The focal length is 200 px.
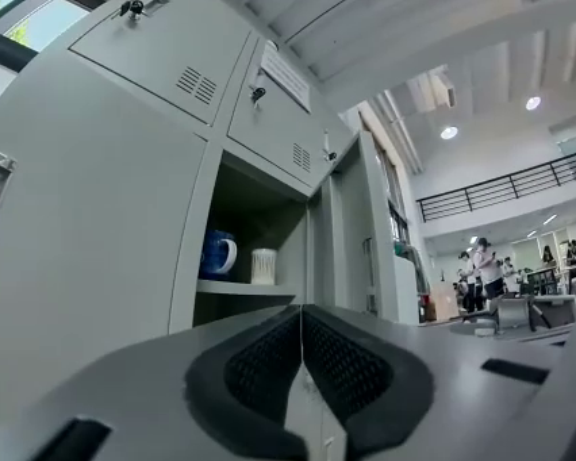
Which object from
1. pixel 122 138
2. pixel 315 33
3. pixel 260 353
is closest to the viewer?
pixel 260 353

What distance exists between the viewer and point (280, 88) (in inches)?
18.69

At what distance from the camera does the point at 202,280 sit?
0.299m

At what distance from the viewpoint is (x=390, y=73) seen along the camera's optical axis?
3.815 ft

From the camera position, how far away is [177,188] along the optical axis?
252 mm

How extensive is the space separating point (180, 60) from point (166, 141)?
0.577 feet

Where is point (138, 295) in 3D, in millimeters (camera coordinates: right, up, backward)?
(-165, -75, -198)

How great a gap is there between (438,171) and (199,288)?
6.430 metres

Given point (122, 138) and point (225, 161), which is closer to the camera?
point (122, 138)

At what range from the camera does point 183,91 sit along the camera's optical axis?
269mm

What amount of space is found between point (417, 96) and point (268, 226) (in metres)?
4.992

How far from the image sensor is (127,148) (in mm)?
205

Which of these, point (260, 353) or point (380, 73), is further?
point (380, 73)

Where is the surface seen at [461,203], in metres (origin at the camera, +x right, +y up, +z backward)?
(4.594, 0.612, -4.346)

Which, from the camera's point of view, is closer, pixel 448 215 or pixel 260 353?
pixel 260 353

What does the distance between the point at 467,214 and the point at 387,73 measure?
4982 millimetres

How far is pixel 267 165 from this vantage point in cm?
38.9

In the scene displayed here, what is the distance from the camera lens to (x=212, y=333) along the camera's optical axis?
78 mm

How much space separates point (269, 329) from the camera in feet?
0.282

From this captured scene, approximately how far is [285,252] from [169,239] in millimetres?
317

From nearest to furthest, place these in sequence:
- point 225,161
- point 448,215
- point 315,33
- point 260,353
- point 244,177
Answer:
1. point 260,353
2. point 225,161
3. point 244,177
4. point 315,33
5. point 448,215

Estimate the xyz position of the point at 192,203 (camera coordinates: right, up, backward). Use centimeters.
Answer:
(-13.1, 3.5, -26.6)

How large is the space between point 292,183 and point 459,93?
558.3cm
